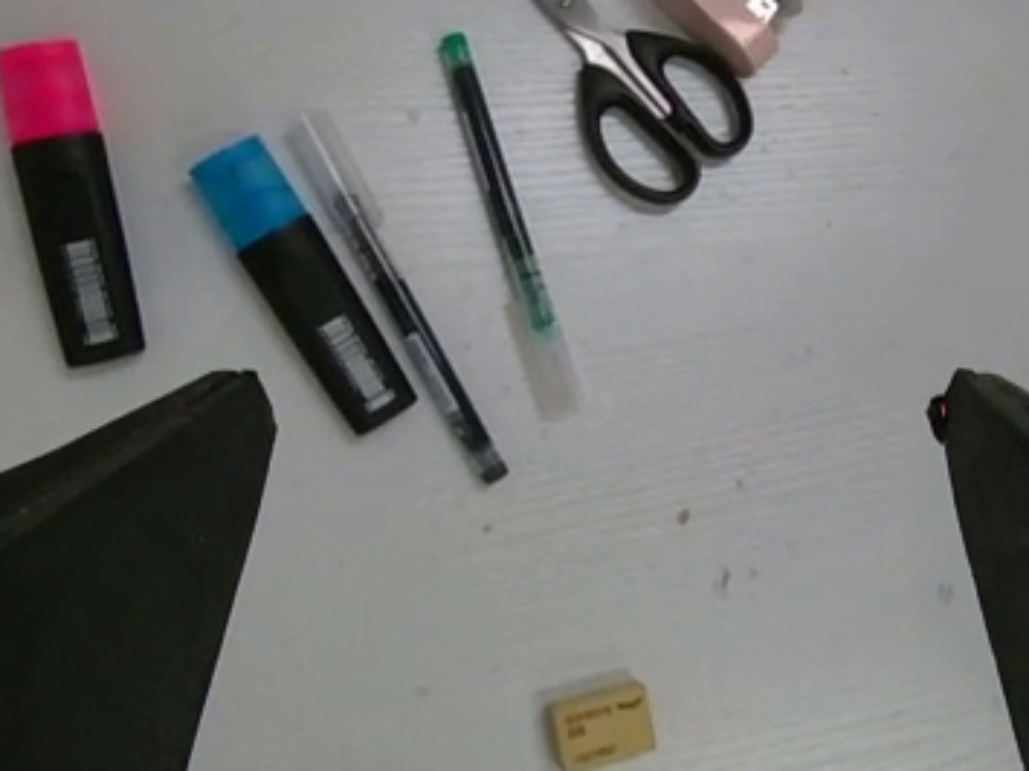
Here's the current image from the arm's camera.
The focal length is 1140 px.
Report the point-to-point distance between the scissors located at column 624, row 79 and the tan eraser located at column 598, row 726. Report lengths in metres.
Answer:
0.227 metres
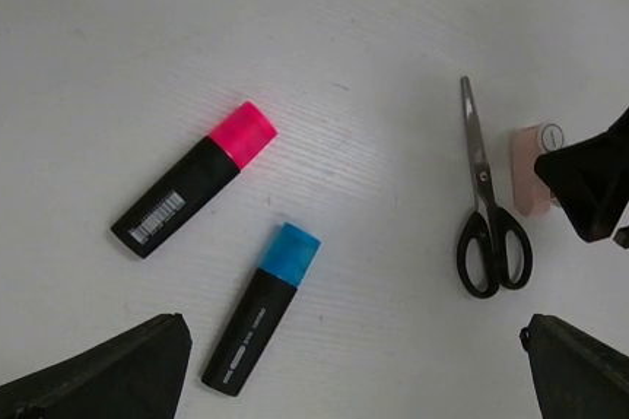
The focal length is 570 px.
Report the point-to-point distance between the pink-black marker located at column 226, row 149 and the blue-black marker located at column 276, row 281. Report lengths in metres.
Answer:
0.079 metres
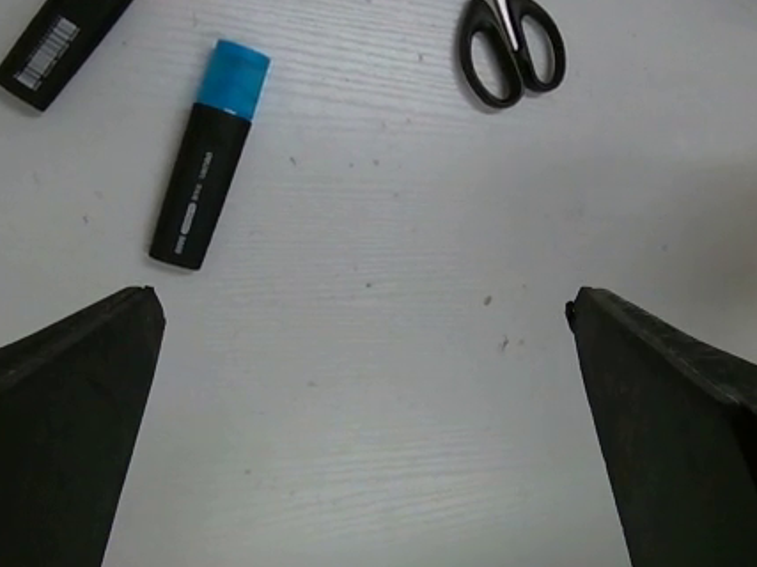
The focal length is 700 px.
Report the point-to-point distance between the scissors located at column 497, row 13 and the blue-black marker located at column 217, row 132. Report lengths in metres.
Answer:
0.168 metres
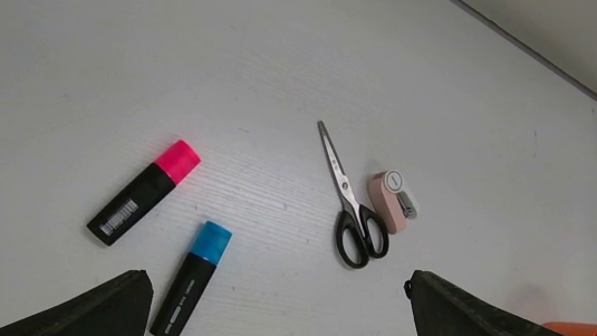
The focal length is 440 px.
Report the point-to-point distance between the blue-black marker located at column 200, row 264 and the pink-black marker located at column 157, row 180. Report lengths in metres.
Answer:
0.076 metres
